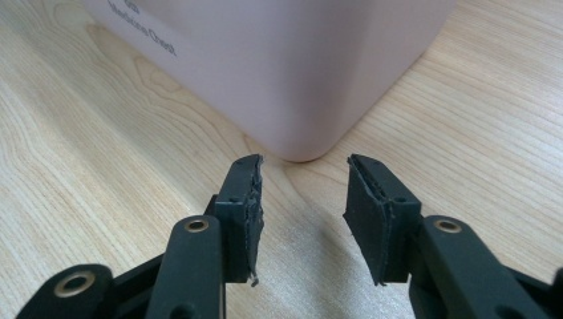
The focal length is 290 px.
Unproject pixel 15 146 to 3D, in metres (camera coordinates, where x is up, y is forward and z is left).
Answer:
(0.006, 0.150, 0.139)

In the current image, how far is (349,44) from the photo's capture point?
0.075m

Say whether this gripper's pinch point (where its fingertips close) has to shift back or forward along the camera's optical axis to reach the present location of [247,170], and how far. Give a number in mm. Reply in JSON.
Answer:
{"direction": "back", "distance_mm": 25}

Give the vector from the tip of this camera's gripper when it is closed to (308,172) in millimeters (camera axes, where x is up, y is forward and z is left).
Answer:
(0, 29, -5)

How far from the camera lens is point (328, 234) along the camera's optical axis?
0.125 metres

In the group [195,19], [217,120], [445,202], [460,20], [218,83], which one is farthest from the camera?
[460,20]

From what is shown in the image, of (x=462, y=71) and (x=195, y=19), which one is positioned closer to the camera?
(x=195, y=19)

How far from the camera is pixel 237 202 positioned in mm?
71

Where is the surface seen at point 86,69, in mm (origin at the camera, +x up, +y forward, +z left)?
(57, 182, 124)

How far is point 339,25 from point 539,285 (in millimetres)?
70

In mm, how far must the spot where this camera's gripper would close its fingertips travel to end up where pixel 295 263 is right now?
37

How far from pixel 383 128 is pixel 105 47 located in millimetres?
188

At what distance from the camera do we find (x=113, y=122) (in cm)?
15.9

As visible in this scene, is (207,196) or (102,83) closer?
(207,196)

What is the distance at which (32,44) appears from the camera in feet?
0.642

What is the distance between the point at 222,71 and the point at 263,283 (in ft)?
0.286

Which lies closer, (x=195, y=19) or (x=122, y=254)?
(x=195, y=19)

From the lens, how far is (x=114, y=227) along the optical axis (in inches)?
5.00

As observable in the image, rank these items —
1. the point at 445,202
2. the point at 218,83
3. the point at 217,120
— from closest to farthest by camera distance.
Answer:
the point at 218,83
the point at 445,202
the point at 217,120

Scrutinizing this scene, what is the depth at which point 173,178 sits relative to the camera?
0.460 ft

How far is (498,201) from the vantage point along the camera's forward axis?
0.132 metres

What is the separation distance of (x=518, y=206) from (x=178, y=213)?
6.09 inches

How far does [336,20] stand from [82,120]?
156 millimetres

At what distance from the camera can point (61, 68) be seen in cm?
18.3

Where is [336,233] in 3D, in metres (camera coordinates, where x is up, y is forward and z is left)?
(-0.032, 0.125, -0.024)

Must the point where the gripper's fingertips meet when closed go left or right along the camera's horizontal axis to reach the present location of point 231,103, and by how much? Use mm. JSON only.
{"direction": "left", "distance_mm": 28}
